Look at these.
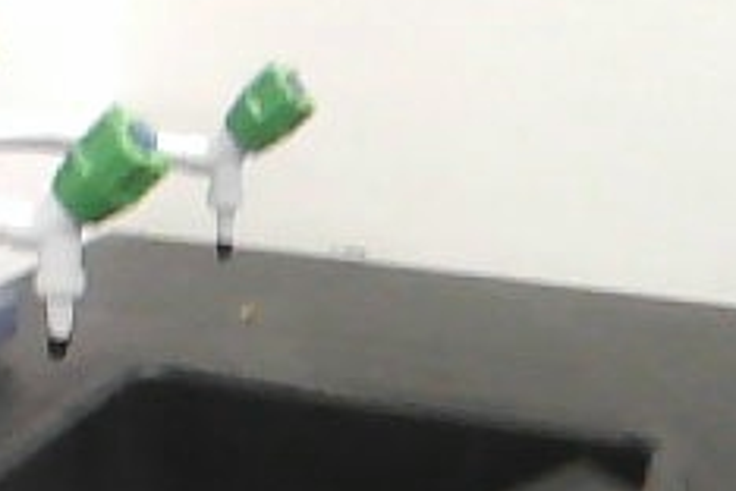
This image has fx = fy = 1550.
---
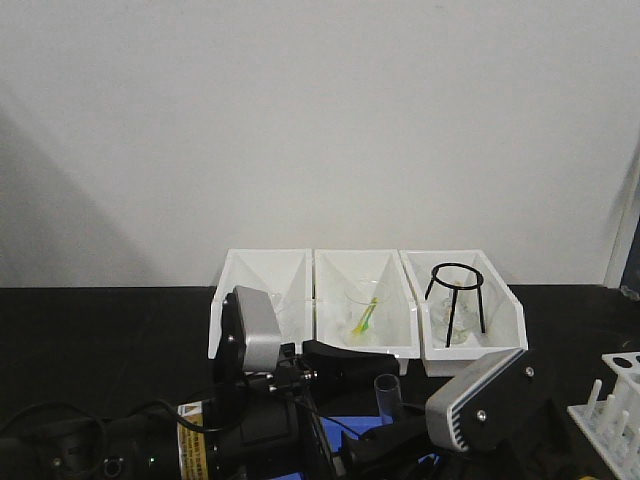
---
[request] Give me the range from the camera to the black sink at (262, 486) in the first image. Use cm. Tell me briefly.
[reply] Approximately 116.8 centimetres.
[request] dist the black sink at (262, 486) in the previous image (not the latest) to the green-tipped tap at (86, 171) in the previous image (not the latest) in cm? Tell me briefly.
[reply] Roughly 46.0 centimetres.
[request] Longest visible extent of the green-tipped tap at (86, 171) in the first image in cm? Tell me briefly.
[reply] Around 5.6 centimetres long.
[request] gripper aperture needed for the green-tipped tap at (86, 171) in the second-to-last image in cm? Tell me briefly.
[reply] Best guess: 3.9 centimetres.
